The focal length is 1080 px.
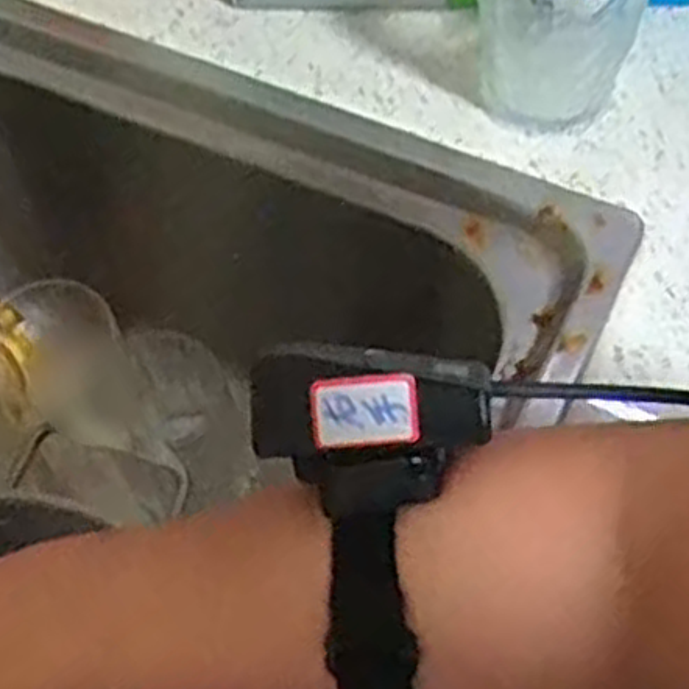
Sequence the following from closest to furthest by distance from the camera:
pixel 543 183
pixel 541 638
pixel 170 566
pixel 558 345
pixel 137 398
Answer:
pixel 541 638 → pixel 170 566 → pixel 558 345 → pixel 543 183 → pixel 137 398

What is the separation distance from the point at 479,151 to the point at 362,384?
20.4cm

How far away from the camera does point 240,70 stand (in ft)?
1.671

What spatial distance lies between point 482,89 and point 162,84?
145mm

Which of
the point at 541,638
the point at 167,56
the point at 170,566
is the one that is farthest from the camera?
the point at 167,56

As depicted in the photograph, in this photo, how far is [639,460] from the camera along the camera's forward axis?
0.309 meters

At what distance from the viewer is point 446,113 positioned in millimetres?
489

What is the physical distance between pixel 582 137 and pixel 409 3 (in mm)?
100

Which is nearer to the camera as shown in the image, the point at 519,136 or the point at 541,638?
the point at 541,638

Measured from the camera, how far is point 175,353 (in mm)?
569

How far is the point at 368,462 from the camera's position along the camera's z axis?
30.9cm

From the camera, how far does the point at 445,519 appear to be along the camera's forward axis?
1.019 feet

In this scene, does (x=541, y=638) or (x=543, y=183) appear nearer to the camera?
(x=541, y=638)

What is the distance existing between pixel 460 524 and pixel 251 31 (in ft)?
0.977

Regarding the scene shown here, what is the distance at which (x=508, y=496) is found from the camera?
0.312 meters

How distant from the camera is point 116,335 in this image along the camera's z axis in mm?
582

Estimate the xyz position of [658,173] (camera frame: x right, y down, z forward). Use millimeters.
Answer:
(136, -73, 467)

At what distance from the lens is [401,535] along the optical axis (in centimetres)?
31.0

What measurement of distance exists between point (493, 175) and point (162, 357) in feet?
0.674

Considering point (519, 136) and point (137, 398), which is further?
point (137, 398)

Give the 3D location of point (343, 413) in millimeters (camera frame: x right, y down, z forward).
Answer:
(0, 20, 305)

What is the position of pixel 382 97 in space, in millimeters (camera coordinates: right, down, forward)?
(18, -109, 497)

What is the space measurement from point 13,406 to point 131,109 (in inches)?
7.04
